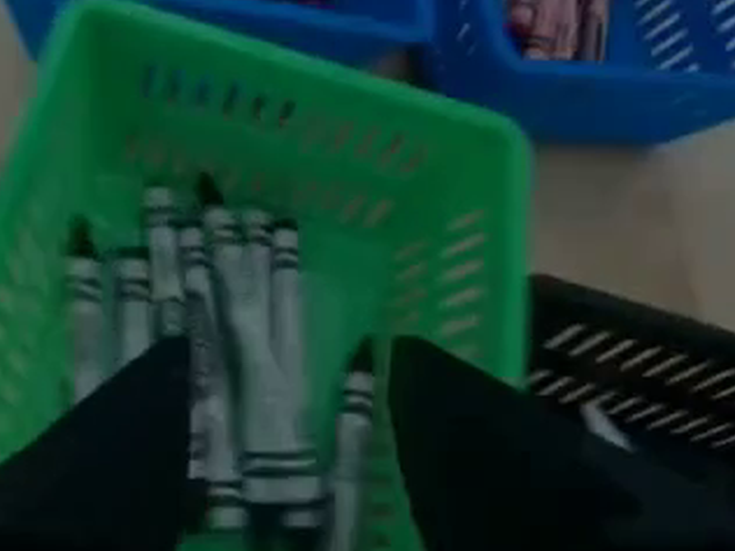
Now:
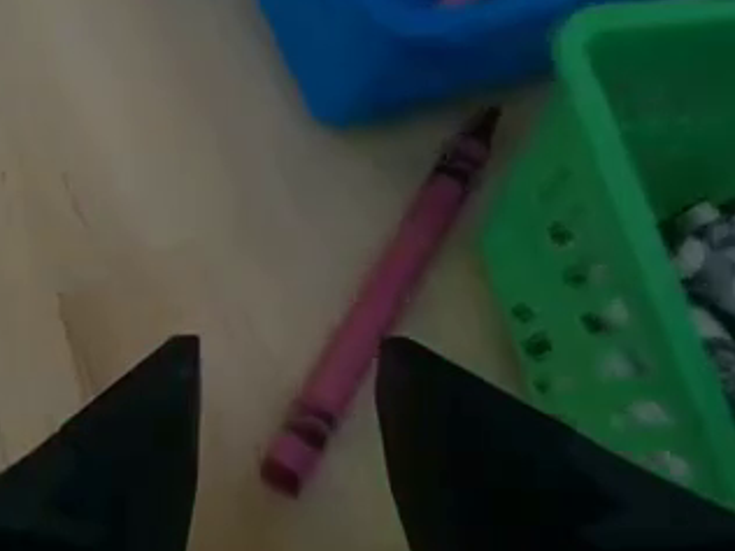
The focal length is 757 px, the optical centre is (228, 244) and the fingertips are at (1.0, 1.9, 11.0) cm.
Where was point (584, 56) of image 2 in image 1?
[67, 17]
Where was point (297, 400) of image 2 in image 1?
out of view
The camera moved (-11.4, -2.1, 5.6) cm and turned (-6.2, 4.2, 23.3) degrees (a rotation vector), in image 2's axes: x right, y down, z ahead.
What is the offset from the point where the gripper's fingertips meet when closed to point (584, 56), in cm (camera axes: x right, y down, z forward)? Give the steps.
In image 1: (67, 17)
Lens distortion: small
Corrected for the turn = (67, 17) rotated by (6.2, -4.2, -23.3) degrees = (-96, 20)
Parallax in x = -96 - 584 = -680 px
Pixels from centre = -96 - 228 = -324 px
Depth = (focal length × move right - pixels from centre × move ahead) / parallax = (757 × (-11.4) - (-324) × 5.6) / (-680) = (-8629.8 - (-1814.4)) / (-680) = -6815.4 / (-680) = 10.0 cm
Right of the camera = (x - centre x) × depth / focal length = (584 - 228) × 10.0 / 757 = 4.7 cm
Down from the camera = (y - centre y) × depth / focal length = (56 - 244) × 10.0 / 757 = -2.5 cm
From the fingertips = (right, down, depth) - fingertips = (4.7, -2.5, 10.0) - (1.0, 1.9, 11.0) = (3.7, -4.4, -1.0) cm
Between the fingers? no
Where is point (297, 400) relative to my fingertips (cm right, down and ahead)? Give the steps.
In image 1: out of view, so can't triangulate
Depth by eye ≈ 13.4 cm
Right of the camera = (x - centre x) × depth / focal length = (297 - 228) × 13.4 / 757 = 1.2 cm
Down from the camera = (y - centre y) × depth / focal length = (400 - 244) × 13.4 / 757 = 2.8 cm
From the fingertips = (right, down, depth) - fingertips = (1.2, 2.8, 13.4) - (1.0, 1.9, 11.0) = (0.2, 0.9, 2.4) cm
Between the fingers? no
